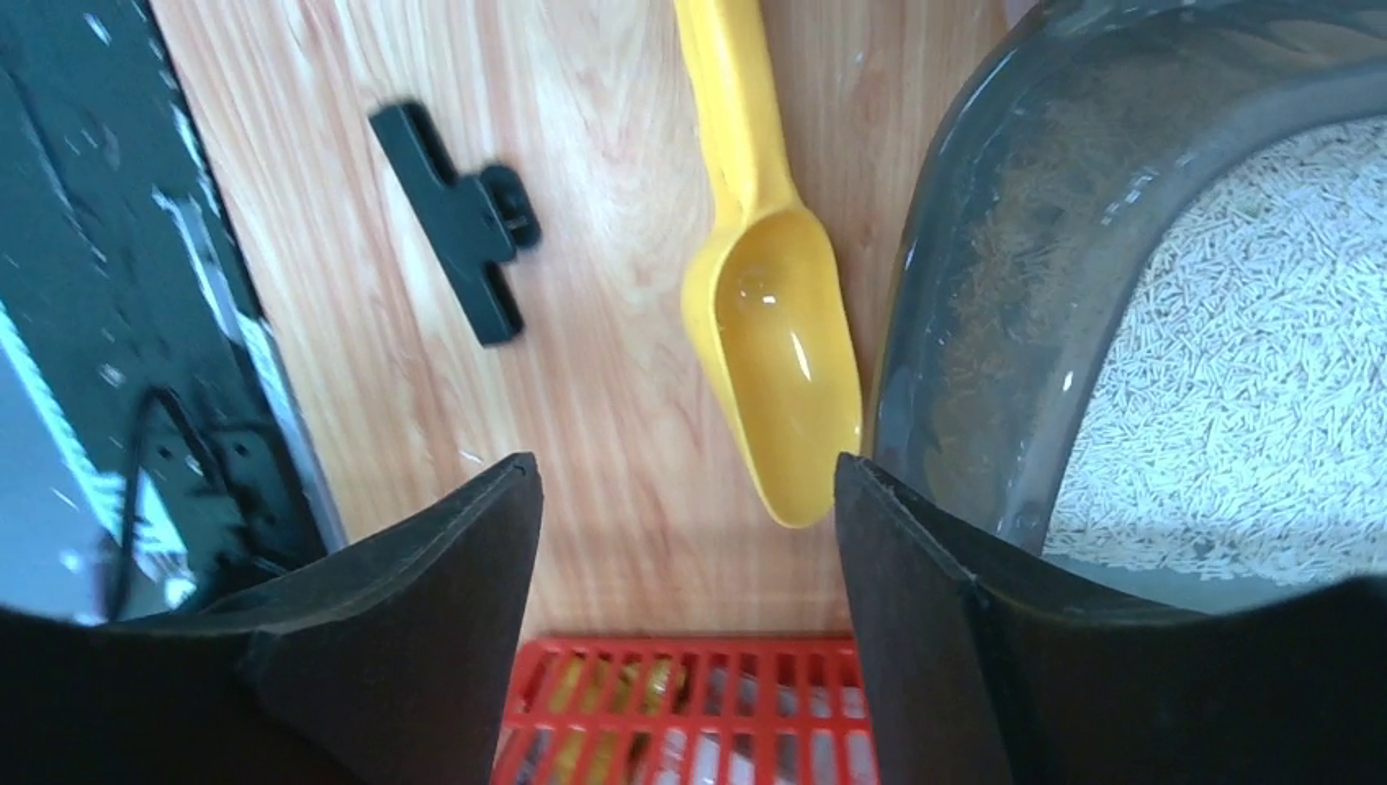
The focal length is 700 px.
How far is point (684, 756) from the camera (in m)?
0.299
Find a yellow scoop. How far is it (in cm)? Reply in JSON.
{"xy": [763, 298], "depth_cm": 26.4}
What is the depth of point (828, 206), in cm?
26.9
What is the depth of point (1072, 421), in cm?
16.8
